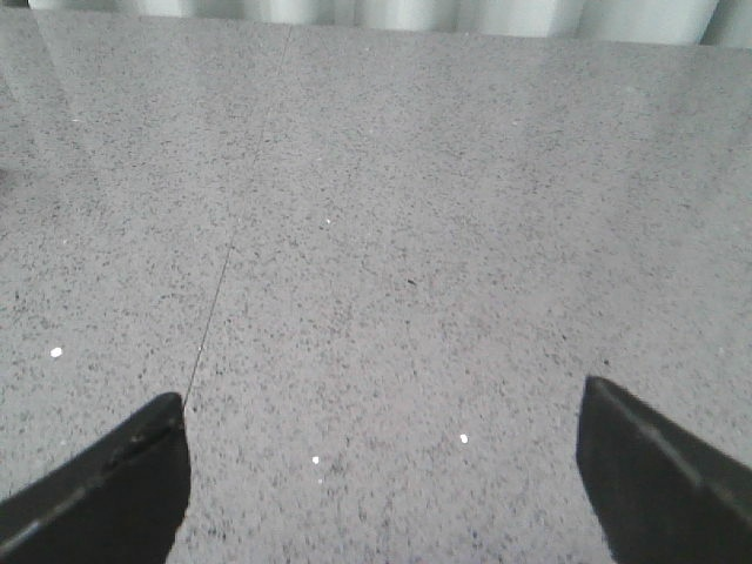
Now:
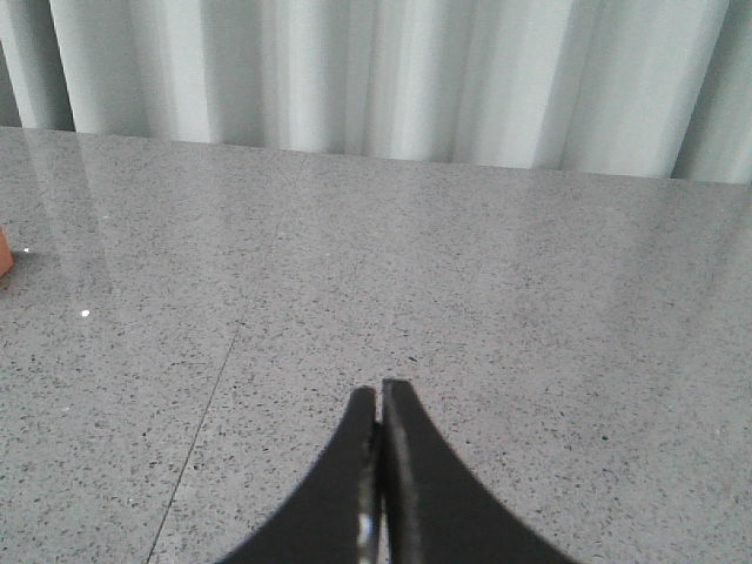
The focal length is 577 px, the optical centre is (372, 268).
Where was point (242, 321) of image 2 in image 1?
[232, 244]
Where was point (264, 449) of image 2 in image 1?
[263, 387]
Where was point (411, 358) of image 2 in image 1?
[410, 282]
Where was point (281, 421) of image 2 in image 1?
[278, 356]
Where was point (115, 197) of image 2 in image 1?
[83, 94]
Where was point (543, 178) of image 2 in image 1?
[557, 49]
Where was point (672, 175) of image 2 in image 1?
[702, 41]
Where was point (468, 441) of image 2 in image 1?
[467, 371]
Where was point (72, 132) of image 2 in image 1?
[26, 9]
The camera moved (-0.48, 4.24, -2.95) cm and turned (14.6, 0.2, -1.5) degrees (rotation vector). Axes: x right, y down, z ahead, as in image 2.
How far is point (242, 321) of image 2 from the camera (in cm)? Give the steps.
Match in image 1: (232, 244)
Lens distortion: small
Corrected for the turn = (232, 244) rotated by (-14.6, -0.2, 1.5) degrees = (226, 389)
Disparity in y = 389 - 321 = 68 px
Pixels from centre = 389 - 268 = 121 px
Depth = (focal length · move down - pixels from centre · move ahead) / disparity = (577 · 4.24 - 121 · (-2.95)) / 68 = (2446.48 - (-356.95)) / 68 = 2803.43 / 68 = 41.2 cm
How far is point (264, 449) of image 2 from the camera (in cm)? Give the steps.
Match in image 1: (263, 387)
Lens distortion: small
Corrected for the turn = (263, 387) rotated by (-14.6, -0.2, 1.5) degrees = (245, 549)
Disparity in y = 549 - 449 = 100 px
Pixels from centre = 549 - 268 = 281 px
Depth = (focal length · move down - pixels from centre · move ahead) / disparity = (577 · 4.24 - 281 · (-2.95)) / 100 = (2446.48 - (-828.95)) / 100 = 3275.43 / 100 = 32.8 cm
